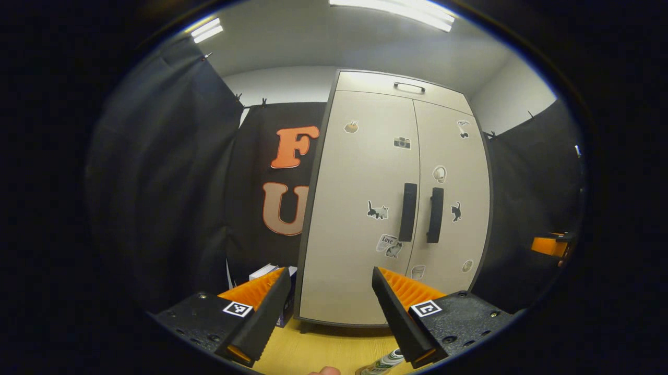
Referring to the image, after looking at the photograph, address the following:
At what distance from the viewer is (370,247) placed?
0.364m

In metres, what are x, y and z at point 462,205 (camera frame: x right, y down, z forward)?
(0.345, 0.046, 0.347)

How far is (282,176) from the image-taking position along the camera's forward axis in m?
0.922

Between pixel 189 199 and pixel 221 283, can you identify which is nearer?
pixel 189 199

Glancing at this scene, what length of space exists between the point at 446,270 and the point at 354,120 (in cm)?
53.7

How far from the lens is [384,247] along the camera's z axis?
0.360 m

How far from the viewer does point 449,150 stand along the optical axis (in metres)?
0.378

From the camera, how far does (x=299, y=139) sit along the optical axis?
3.119ft

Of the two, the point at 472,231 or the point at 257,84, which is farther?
the point at 257,84

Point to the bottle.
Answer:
[383,363]

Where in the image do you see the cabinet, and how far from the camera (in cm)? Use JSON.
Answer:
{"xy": [396, 208], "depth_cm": 37.1}

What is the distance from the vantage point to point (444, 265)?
325 mm

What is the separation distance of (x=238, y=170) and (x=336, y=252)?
847 millimetres

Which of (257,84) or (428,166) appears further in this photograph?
(257,84)

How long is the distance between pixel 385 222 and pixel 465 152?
34.4cm

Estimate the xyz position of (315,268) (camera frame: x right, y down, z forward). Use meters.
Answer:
(-0.043, 0.221, 0.371)

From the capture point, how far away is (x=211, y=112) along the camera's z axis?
0.627 metres

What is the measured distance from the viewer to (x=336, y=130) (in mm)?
424

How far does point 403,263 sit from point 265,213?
0.789 m
